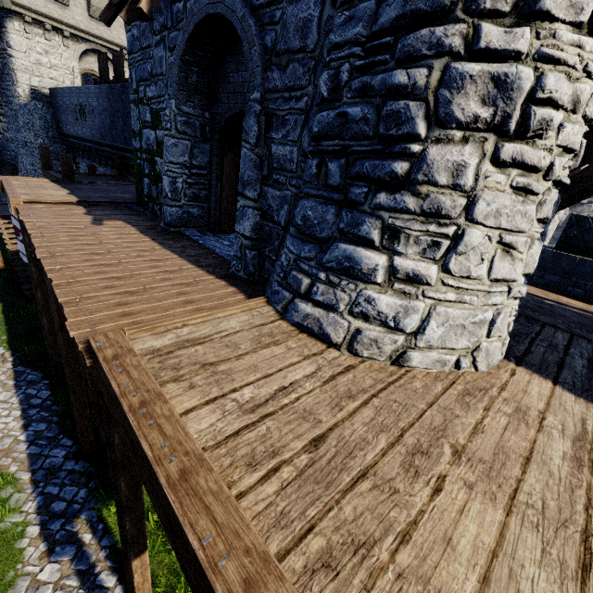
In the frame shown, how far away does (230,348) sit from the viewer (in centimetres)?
329

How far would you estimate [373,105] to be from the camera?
3.15 m

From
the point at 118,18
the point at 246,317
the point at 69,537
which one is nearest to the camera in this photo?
the point at 246,317

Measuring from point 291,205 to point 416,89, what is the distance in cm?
224

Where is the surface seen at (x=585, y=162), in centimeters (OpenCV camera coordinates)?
(321, -149, 330)

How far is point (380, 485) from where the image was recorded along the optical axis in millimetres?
2109

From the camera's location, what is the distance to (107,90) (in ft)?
46.3

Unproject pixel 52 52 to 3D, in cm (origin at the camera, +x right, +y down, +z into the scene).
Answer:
(-1590, -1590, 1931)

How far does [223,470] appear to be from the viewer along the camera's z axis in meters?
2.03

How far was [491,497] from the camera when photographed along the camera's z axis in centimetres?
216

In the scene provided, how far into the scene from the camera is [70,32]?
19.5m

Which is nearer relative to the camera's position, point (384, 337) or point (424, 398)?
point (424, 398)

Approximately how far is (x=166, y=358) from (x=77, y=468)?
743 cm

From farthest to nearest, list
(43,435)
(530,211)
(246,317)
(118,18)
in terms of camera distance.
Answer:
1. (118,18)
2. (43,435)
3. (246,317)
4. (530,211)

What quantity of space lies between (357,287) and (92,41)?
28659 mm

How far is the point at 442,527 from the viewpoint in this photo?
6.27 ft

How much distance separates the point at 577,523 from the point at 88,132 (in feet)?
75.0

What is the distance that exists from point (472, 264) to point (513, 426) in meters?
1.64

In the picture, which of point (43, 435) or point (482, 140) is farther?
point (43, 435)

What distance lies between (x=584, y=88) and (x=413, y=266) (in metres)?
2.06

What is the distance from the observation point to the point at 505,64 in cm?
252

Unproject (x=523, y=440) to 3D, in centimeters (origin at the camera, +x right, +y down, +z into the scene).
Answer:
(208, 132, 272)
